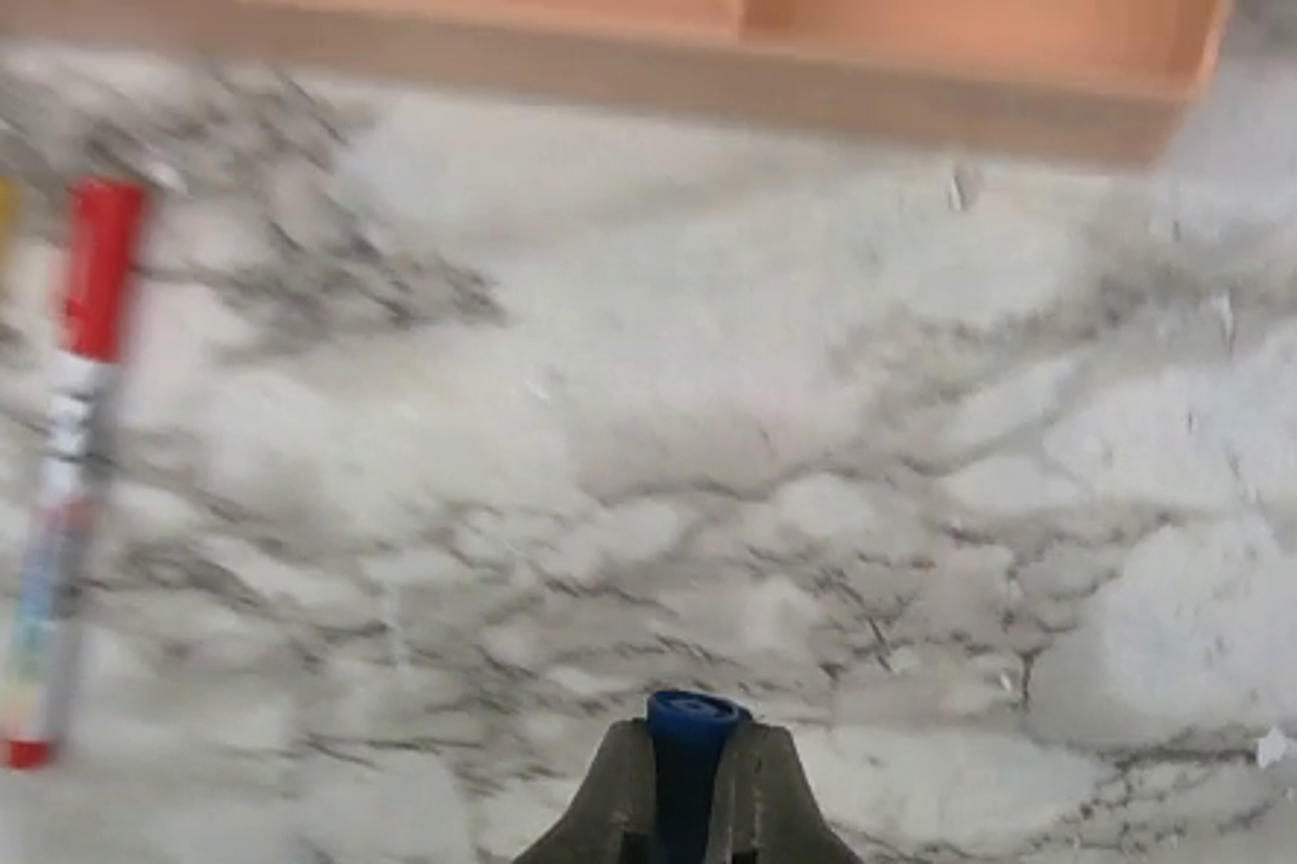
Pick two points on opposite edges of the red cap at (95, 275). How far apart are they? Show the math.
Physical size ≈ 4.0 cm
Opposite edges: (81, 353), (113, 181)
Size in the image = √((113 − 81)² + (353 − 181)²) = 175 px
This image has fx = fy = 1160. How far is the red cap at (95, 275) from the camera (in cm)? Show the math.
Distance from the camera = focal length × physical size ÷ size in the image = 1160 × 4.0 ÷ 175 = 26.5 cm
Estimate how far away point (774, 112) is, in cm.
23.5
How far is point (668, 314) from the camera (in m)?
0.251
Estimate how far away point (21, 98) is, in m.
0.273
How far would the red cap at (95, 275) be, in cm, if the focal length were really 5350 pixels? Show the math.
Distance from the camera = focal length × physical size ÷ size in the image = 5350 × 4.0 ÷ 175 = 122.3 cm
